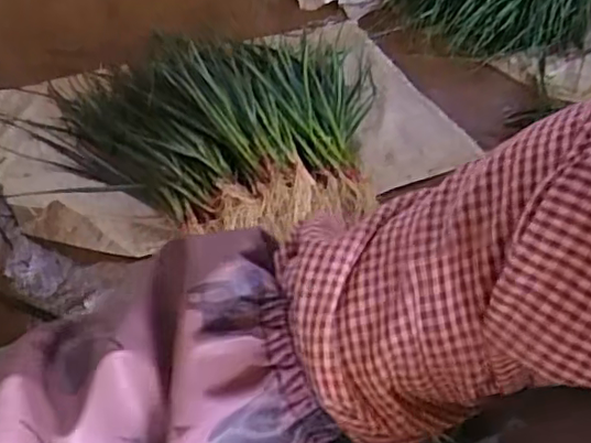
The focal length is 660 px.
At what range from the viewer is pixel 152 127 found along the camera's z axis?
3.510ft

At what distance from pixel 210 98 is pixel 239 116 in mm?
61

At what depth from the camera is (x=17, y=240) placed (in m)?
0.990

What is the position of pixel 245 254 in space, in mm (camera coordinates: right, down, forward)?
(-21, 14, 279)

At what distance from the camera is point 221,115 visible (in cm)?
105.4

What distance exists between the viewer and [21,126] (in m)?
1.195

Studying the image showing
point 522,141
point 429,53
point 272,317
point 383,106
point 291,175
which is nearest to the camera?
point 522,141

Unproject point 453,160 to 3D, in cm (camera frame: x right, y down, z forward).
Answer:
(27.5, -10.8, 117.4)

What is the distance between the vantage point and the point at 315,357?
0.250 m

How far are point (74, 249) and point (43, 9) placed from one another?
650mm

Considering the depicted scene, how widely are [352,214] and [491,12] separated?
2.045 feet

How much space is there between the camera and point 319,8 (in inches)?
57.54

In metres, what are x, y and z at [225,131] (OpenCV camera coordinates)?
(-0.112, -0.143, 1.035)

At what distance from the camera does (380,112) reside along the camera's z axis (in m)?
1.225

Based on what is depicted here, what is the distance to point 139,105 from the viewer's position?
1.093 meters

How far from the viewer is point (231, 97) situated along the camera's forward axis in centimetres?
107.4

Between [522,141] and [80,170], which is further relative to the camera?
[80,170]

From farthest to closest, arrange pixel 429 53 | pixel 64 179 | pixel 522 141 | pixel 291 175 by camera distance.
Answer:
1. pixel 429 53
2. pixel 64 179
3. pixel 291 175
4. pixel 522 141

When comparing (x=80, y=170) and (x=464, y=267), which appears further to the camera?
(x=80, y=170)

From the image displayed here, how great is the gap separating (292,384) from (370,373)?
0.031m

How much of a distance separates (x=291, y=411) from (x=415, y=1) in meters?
1.257

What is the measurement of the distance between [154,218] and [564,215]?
0.886 m

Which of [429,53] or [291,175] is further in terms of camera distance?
[429,53]
